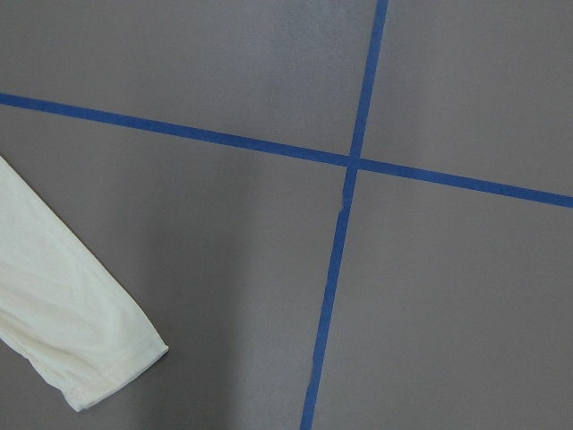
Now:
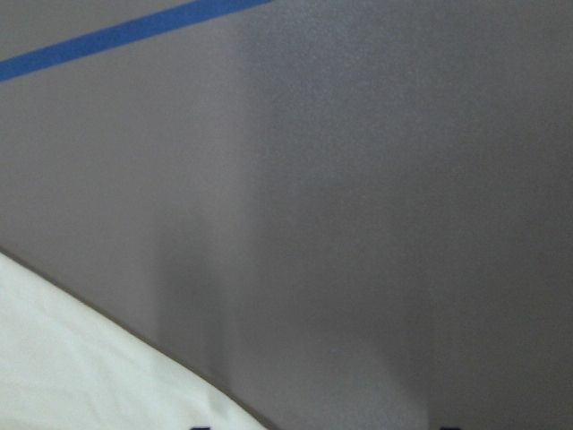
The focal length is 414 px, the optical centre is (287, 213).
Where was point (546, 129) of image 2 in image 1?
[312, 246]
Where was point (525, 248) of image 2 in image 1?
[287, 289]
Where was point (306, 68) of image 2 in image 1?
[230, 181]
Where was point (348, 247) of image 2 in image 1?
[219, 264]
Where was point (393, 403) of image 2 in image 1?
[213, 334]
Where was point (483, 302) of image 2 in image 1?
[263, 304]
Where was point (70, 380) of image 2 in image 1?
[63, 280]
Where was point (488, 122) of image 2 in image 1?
[292, 234]
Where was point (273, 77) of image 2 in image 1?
[215, 178]
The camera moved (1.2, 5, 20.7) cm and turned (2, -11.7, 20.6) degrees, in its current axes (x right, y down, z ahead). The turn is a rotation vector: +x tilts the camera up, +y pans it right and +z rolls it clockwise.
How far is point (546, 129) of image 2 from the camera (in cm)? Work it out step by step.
In image 1: (312, 246)
Lens distortion: small
With the camera's turn undone = (312, 246) rotated by (-2, 11.7, -20.6) degrees = (411, 235)
Shift in x = 411 - 546 = -135 px
Pixels from centre = 411 - 287 = 124 px
Depth = (focal length * move right - pixels from centre * move ahead) / shift = (414 * 1.2 - 124 * 20.7) / (-135) = (496.8 - 2566.8) / (-135) = -2070 / (-135) = 15.3 cm
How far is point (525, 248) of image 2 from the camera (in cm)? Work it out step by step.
In image 1: (287, 289)
Lens distortion: small
With the camera's turn undone = (287, 289) rotated by (-2, 11.7, -20.6) degrees = (402, 286)
Shift in x = 402 - 525 = -123 px
Pixels from centre = 402 - 287 = 115 px
Depth = (focal length * move right - pixels from centre * move ahead) / shift = (414 * 1.2 - 115 * 20.7) / (-123) = (496.8 - 2380.5) / (-123) = -1883.7 / (-123) = 15.3 cm
